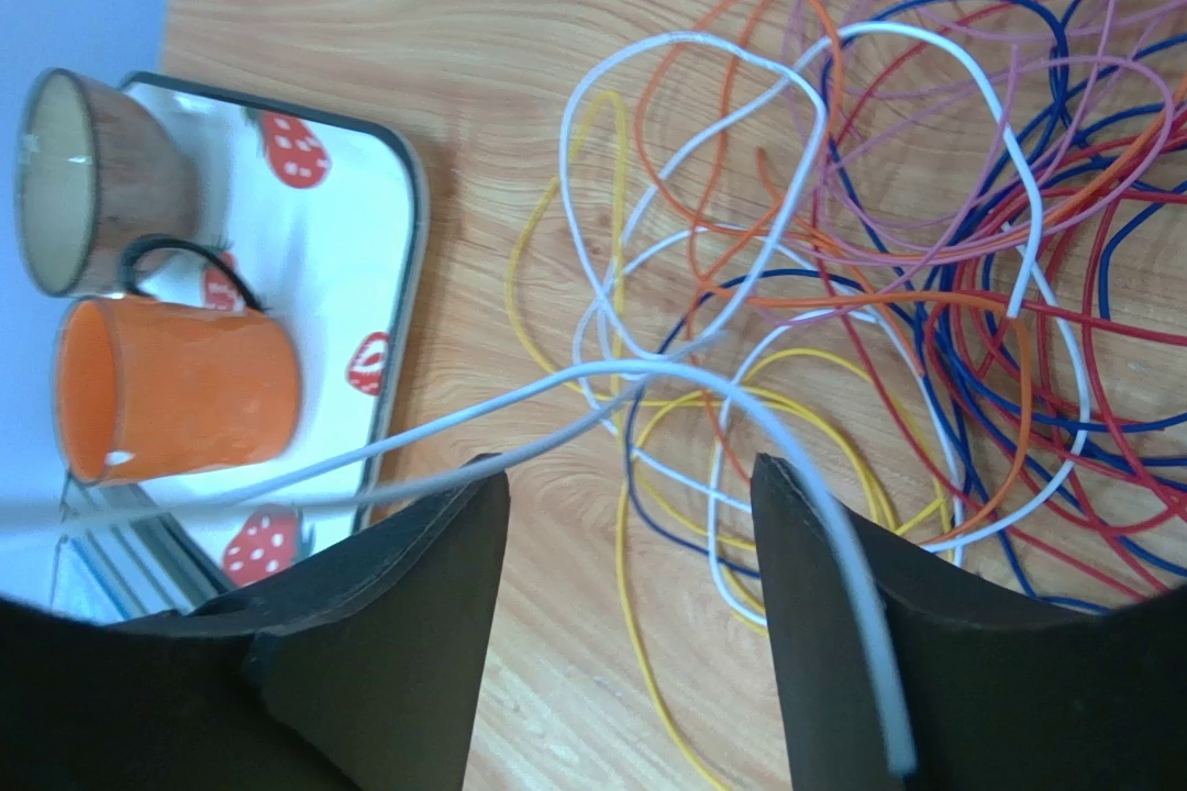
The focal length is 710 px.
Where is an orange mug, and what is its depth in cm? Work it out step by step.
Position in the image: (177, 380)
Edge pixels: (152, 236), (188, 471)
Apparent size = sqrt((188 - 152)**2 + (471 - 236)**2) = 238 px
Real size ~ 11.3 cm
Distance from the camera = focal length * real size / apparent size = 710 * 11.3 / 238 = 33.7 cm
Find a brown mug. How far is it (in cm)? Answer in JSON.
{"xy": [108, 179], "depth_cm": 37.3}
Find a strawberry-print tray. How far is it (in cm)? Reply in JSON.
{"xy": [313, 190], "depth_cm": 36.6}
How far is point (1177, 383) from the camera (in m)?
0.164
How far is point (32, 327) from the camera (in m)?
0.534
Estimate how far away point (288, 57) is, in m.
0.386
